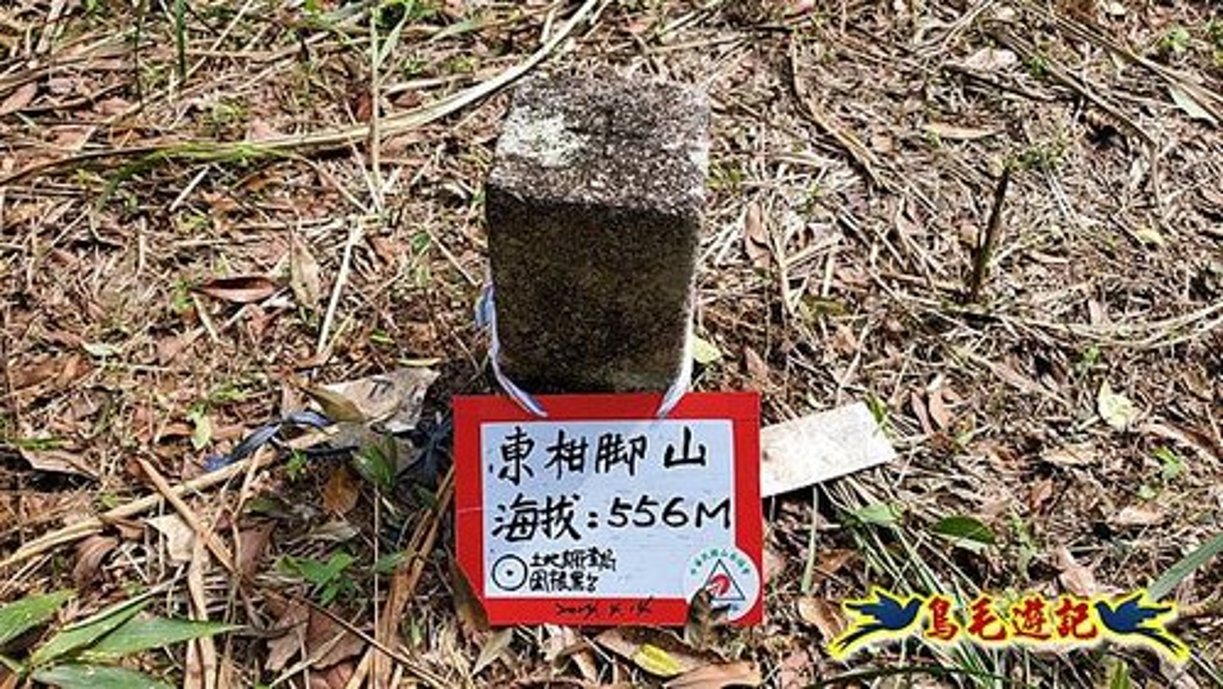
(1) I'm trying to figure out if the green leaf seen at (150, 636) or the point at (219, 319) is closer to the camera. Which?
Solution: The green leaf seen at (150, 636)
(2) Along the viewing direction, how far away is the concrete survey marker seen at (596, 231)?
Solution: 3.8 ft
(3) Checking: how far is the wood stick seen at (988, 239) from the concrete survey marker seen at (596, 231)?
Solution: 1.3 ft
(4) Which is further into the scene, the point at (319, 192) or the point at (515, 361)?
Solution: The point at (319, 192)
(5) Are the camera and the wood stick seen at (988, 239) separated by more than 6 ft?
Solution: No
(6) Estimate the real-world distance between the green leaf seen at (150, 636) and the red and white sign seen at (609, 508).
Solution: 1.0 ft
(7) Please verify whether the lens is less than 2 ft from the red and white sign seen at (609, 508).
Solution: No
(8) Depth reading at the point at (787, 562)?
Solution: 4.3 ft
